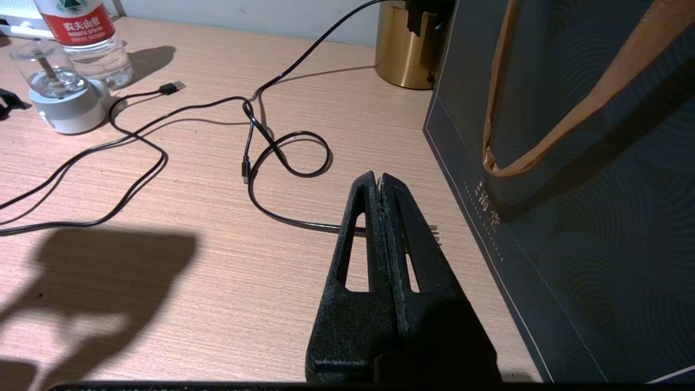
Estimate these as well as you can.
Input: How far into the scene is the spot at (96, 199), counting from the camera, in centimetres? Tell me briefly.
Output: Approximately 35.7 cm.
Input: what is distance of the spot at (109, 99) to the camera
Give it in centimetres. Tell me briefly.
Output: 45.0 cm from the camera.
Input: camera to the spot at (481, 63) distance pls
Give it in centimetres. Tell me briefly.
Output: Approximately 30.7 cm.
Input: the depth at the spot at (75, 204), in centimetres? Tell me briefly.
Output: 35.1 cm.
